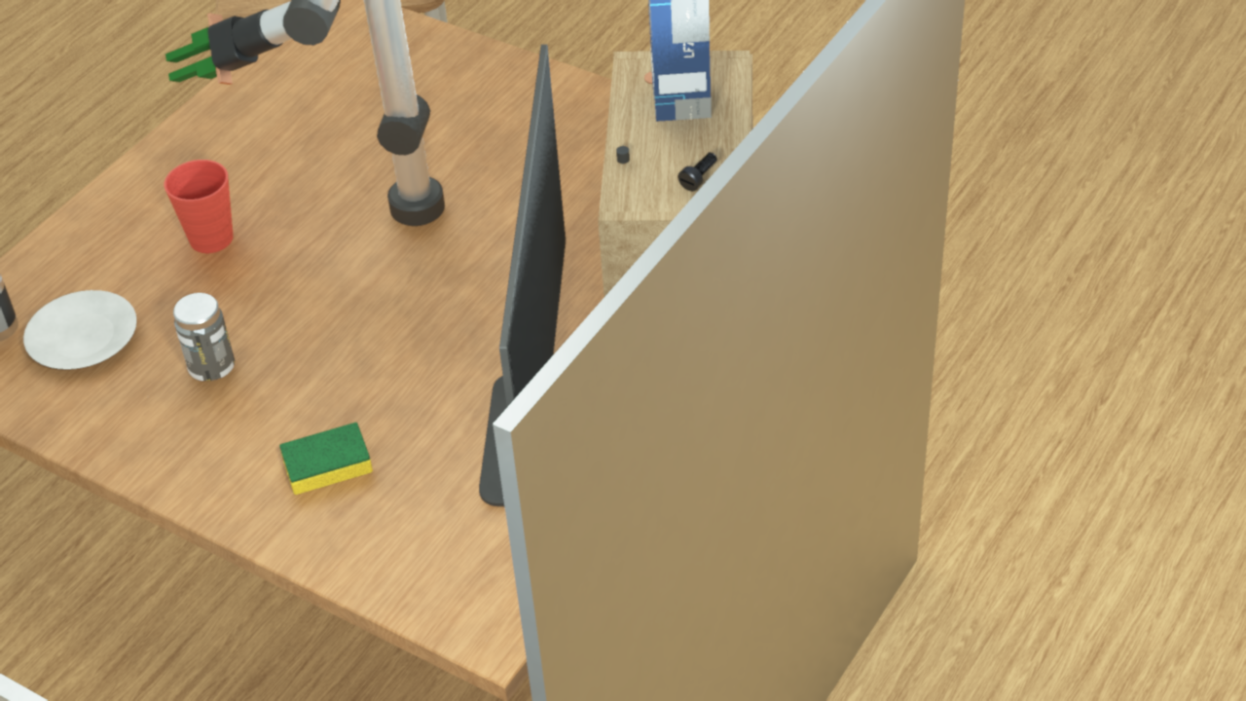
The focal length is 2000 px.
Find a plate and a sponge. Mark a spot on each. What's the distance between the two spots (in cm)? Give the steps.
Plate: pixel (80, 329), depth ~ 267.6 cm
Sponge: pixel (325, 458), depth ~ 245.5 cm
Gap in the image plane ~ 39.5 cm
Depth gap = 267.6 - 245.5 = 22.1 cm
Total distance = sqrt(gap in the image plane**2 + depth gap**2) = sqrt(39.5**2 + 22.1**2) = 45.3 cm
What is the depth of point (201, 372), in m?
2.582
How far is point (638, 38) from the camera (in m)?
4.458
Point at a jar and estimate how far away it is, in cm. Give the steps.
Pixel: (203, 337)
Edges: (191, 294), (214, 378)
Apparent span = sqrt((214 - 191)**2 + (378 - 294)**2) = 87 px
Real span ~ 11.6 cm
Distance = focal length * real span / apparent span = 2000 * 11.6 / 87 = 266.7 cm
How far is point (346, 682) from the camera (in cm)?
326.0
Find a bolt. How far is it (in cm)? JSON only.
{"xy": [696, 172], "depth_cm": 243.8}
